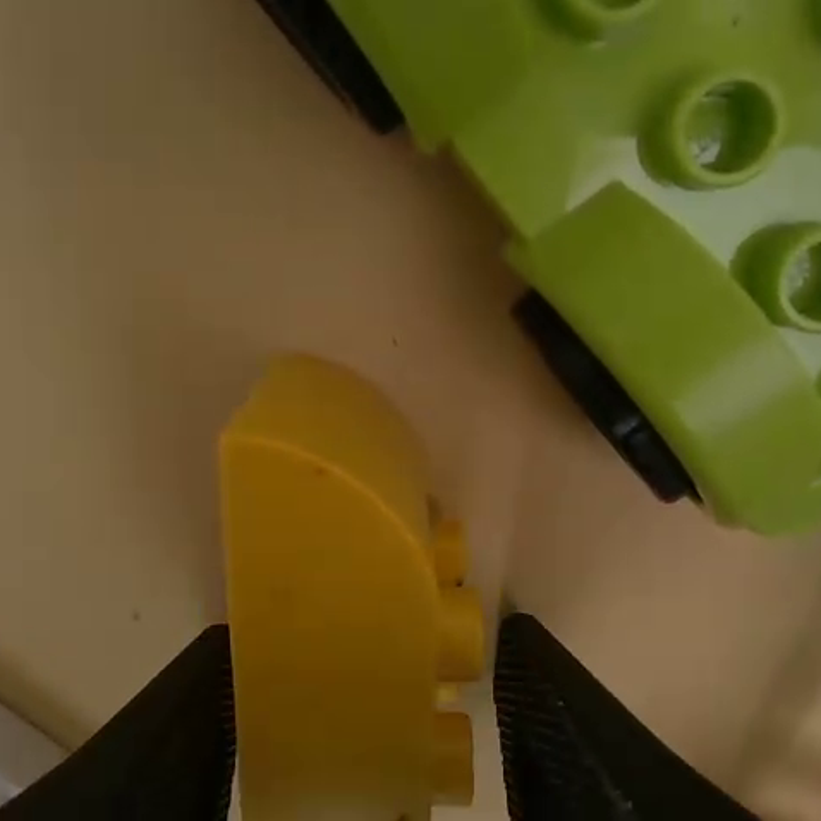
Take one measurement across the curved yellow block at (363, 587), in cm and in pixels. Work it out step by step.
Real size ≈ 2.0 cm
Edge pixels: (229, 596), (438, 583)
Size in the image = √((438 - 229)² + (596 - 583)²) = 209 px
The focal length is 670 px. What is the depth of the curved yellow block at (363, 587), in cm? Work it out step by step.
Depth = focal length · real size / size in the image = 670 · 2.0 / 209 = 6.4 cm
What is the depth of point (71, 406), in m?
0.092
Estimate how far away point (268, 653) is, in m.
0.065
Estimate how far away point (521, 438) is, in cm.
8.9
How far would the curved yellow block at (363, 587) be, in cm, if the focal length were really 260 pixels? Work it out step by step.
Depth = focal length · real size / size in the image = 260 · 2.0 / 209 = 2.5 cm
